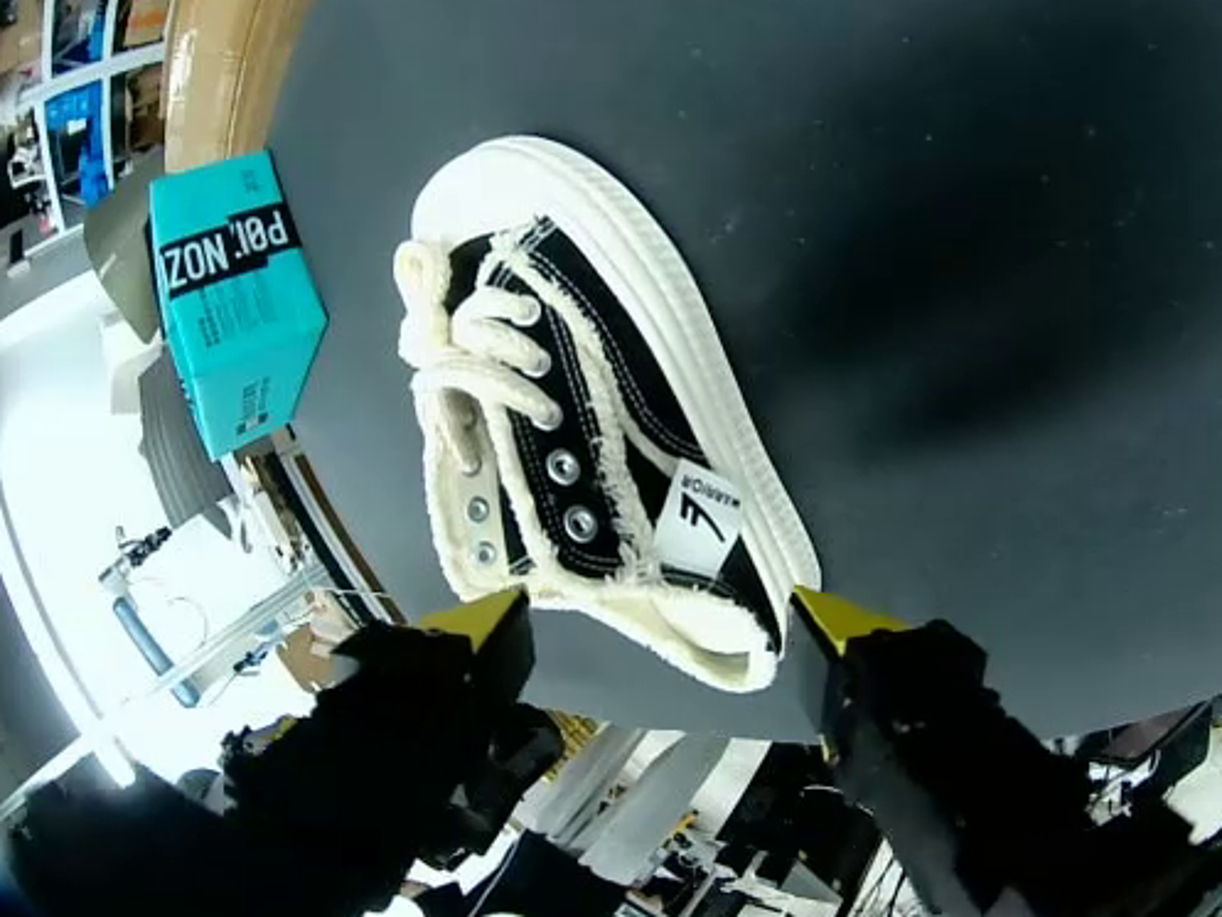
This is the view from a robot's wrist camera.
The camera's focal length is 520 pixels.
| the shoe width estimate | 0.126 m |
